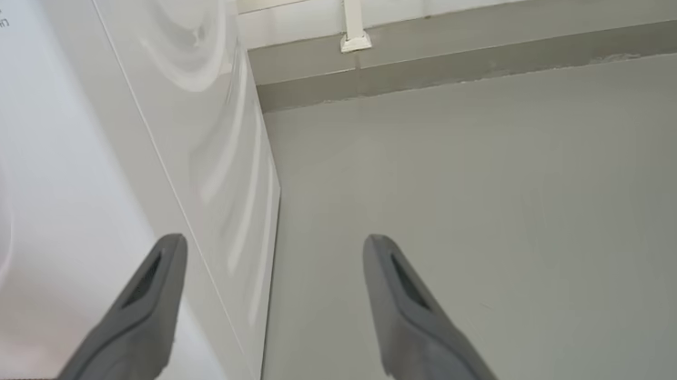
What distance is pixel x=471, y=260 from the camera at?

666 mm

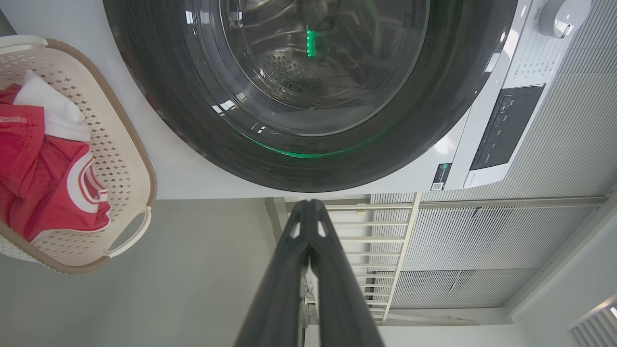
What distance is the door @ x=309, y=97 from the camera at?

423 mm

